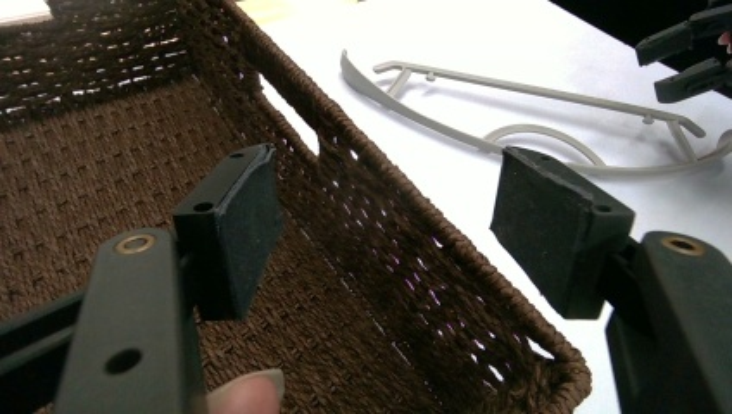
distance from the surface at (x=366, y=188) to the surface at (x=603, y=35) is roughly 56.5 cm
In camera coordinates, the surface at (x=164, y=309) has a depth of 6.1 cm.
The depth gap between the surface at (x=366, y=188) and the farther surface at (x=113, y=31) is 11.6 cm.
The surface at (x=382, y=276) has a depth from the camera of 20.8 cm.
